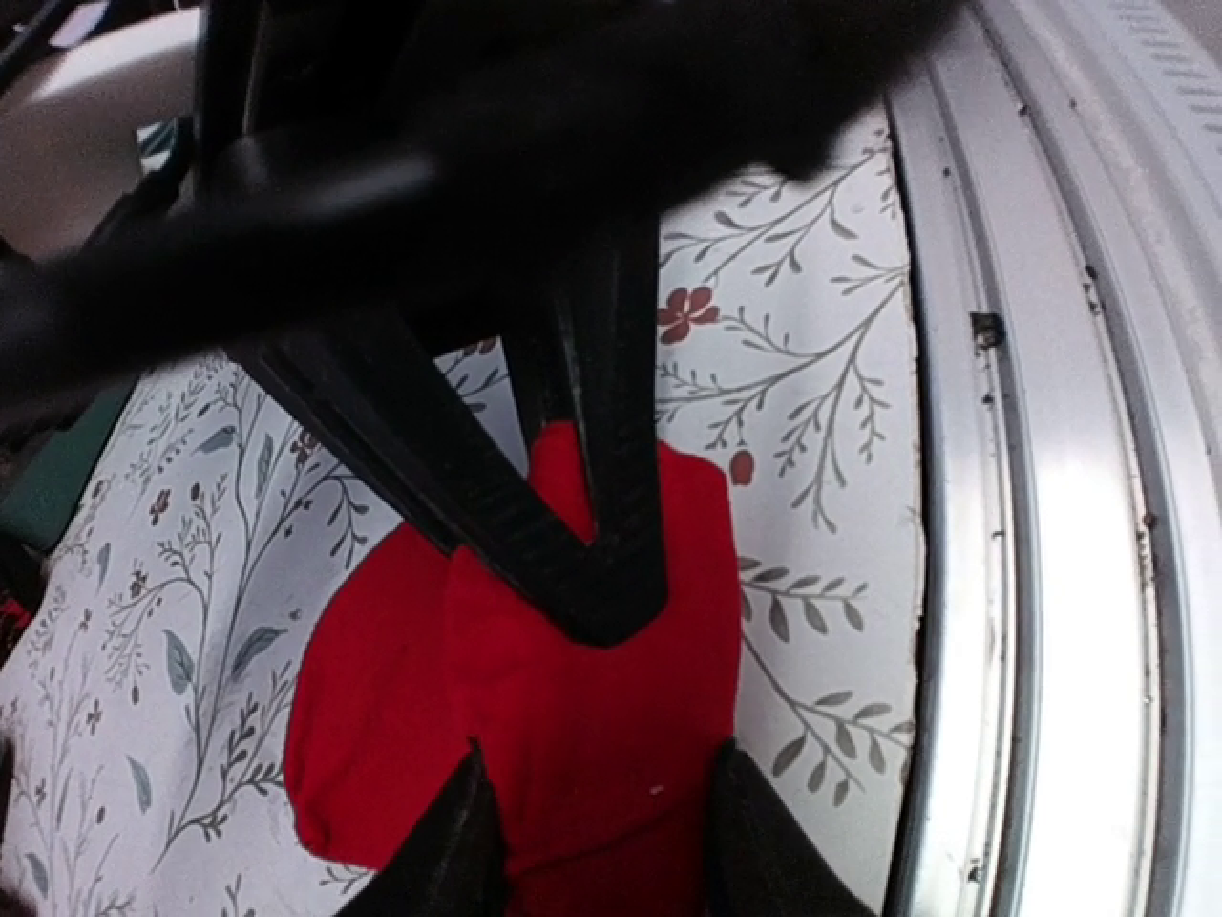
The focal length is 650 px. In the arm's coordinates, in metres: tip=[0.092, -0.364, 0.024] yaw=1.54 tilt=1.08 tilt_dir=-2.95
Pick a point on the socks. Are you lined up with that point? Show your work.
Socks: at (573, 726)
Where the gripper would land if lowered straight down: (607, 779)
Offset right in the image ≈ 0.000 m
Offset up in the image ≈ 0.007 m
Image right, in the arm's axes = (cos(yaw), sin(yaw)) = (cos(1.54), sin(1.54)) = (0.031, 1.000)
Image up, in the arm's axes = (-sin(yaw), cos(yaw)) = (-1.000, 0.031)
Move = offset right × image right + offset up × image up = 0.000 × (0.031, 1.000) + 0.007 × (-1.000, 0.031) = (-0.007, 0.000) m
New position = tip + move = (0.092, -0.364) + (-0.007, 0.000) = (0.085, -0.364) m
Length of the move = √((-0.007)² + 0.000²) = 0.007 m
Lined up (within 0.02 m)? 0.007 < 0.02, so yes
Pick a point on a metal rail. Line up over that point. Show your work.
Metal rail: at (1070, 478)
Where the gripper would land if lowered straight down: (607, 779)
Offset right in the image ≈ 0.088 m
Offset up in the image ≈ 0.044 m
Image right, in the arm's axes = (cos(yaw), sin(yaw)) = (cos(1.54), sin(1.54)) = (0.031, 1.000)
Image up, in the arm's axes = (-sin(yaw), cos(yaw)) = (-1.000, 0.031)
Move = offset right × image right + offset up × image up = 0.088 × (0.031, 1.000) + 0.044 × (-1.000, 0.031) = (-0.041, 0.089) m
New position = tip + move = (0.092, -0.364) + (-0.041, 0.089) = (0.051, -0.275) m
Length of the move = √((-0.041)² + 0.089²) = 0.098 m
Lined up before moving (within 0.02 m)? 0.098 ≥ 0.02, so no
